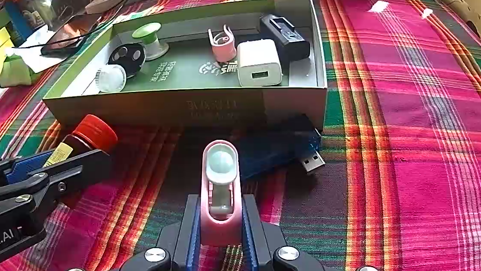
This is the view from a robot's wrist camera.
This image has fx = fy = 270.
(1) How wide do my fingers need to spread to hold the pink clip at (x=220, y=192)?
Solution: 1.8 centimeters
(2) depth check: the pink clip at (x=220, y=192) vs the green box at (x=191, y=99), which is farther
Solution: the green box
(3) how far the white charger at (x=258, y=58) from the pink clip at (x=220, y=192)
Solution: 12.1 centimeters
